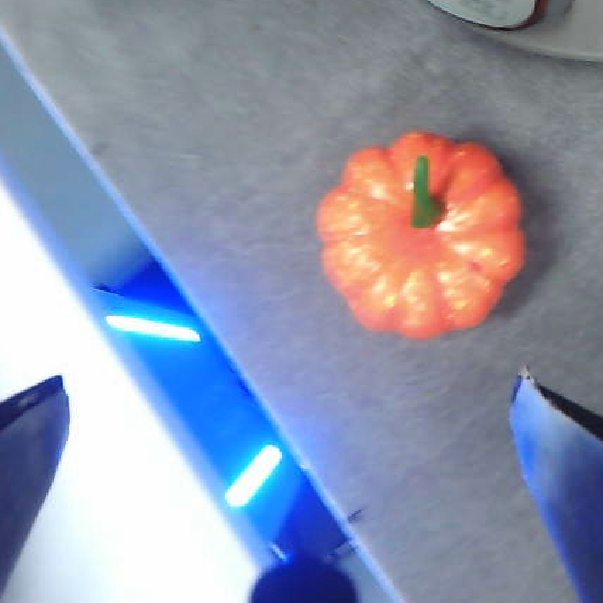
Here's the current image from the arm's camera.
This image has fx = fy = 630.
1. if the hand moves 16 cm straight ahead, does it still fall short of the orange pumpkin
Nope.
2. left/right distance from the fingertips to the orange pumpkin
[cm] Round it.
Right: 5 cm.
